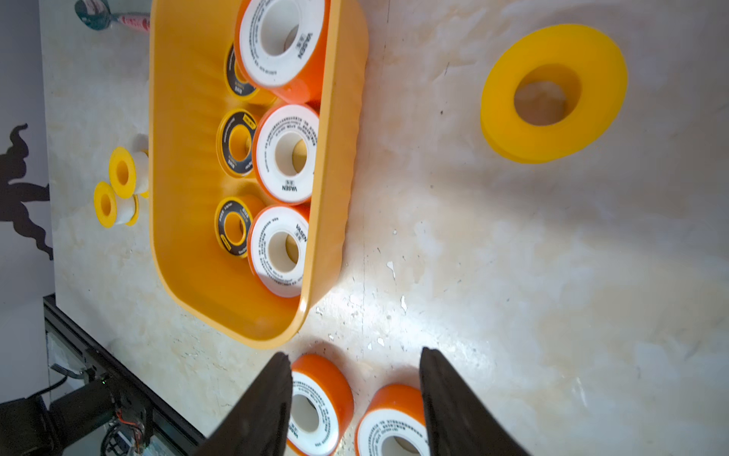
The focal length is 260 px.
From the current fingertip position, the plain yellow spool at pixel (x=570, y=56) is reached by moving 10 cm right, 10 cm up and 8 cm forward.
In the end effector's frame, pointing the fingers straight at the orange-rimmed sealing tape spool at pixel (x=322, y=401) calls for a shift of 3 cm left and 12 cm down.
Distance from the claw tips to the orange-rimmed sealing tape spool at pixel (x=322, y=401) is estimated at 14 cm.
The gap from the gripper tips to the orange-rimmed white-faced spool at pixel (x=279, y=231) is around 14 cm.
